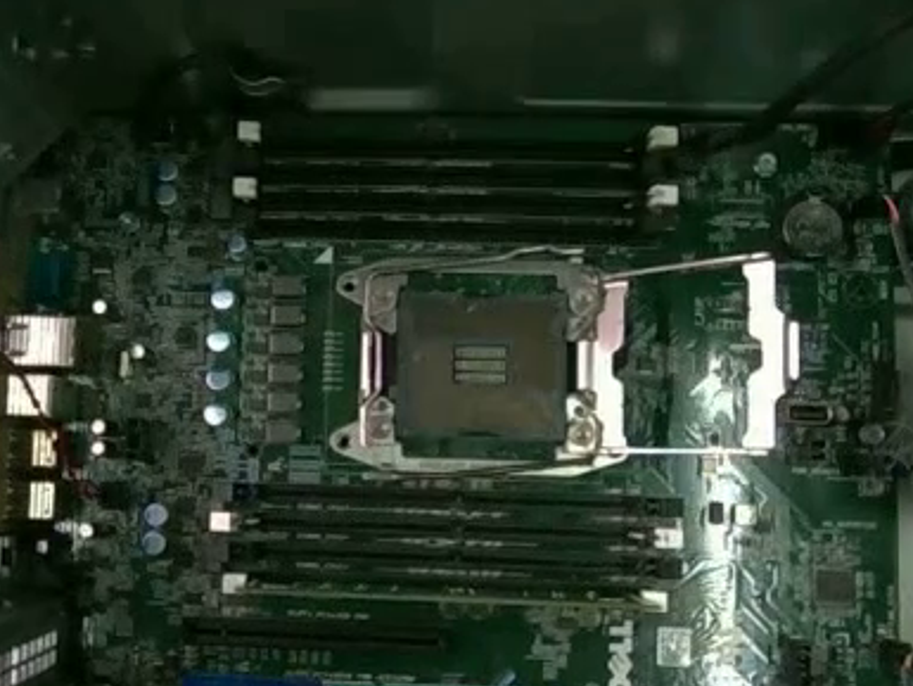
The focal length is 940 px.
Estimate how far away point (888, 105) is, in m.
0.316
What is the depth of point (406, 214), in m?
0.333
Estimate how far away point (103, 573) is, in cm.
33.3
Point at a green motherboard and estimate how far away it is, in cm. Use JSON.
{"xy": [373, 454], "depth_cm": 32.7}
